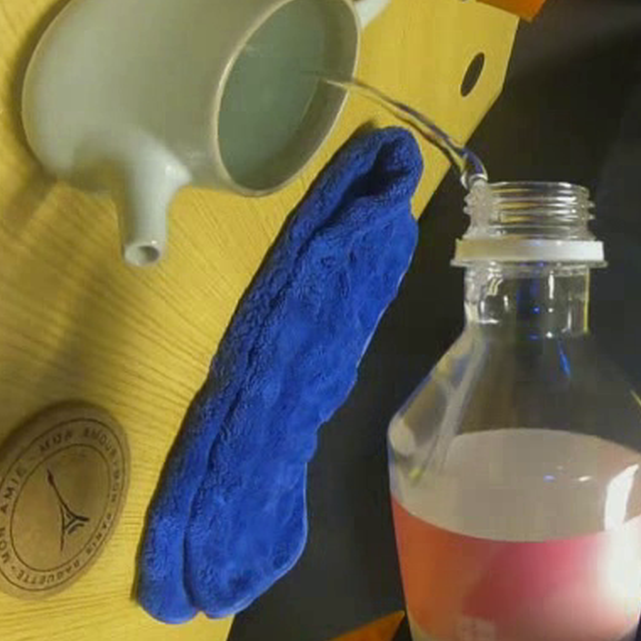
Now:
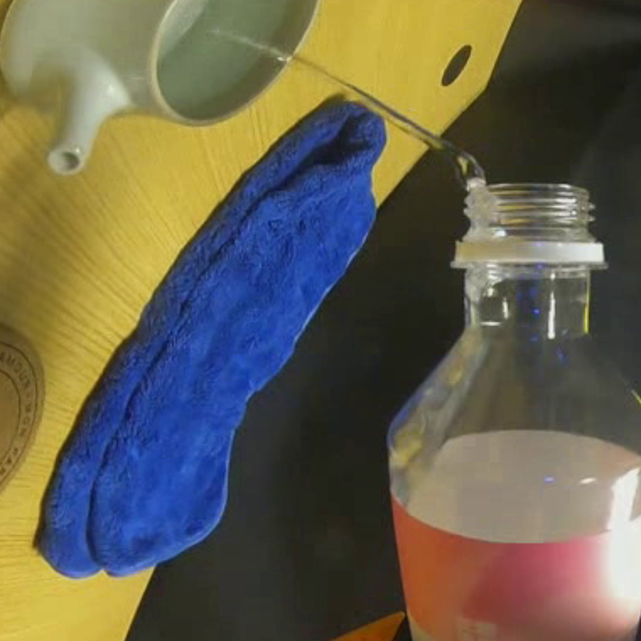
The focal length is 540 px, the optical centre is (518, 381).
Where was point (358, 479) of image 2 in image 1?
hidden
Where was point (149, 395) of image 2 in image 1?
[230, 443]
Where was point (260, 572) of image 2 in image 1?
[350, 593]
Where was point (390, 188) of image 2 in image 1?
[424, 204]
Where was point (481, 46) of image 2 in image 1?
[493, 51]
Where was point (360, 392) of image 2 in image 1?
hidden
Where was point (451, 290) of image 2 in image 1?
hidden
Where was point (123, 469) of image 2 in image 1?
[212, 517]
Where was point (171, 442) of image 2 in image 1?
[255, 483]
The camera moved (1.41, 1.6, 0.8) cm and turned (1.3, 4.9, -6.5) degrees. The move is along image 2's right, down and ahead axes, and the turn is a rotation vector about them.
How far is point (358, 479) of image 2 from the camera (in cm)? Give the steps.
Match in image 1: hidden, so can't triangulate
Depth by eye ≈ 46.6 cm
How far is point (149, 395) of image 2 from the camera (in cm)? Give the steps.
Match in image 1: (230, 443)
Lens distortion: too large to triangulate
Depth by eye ≈ 23.7 cm
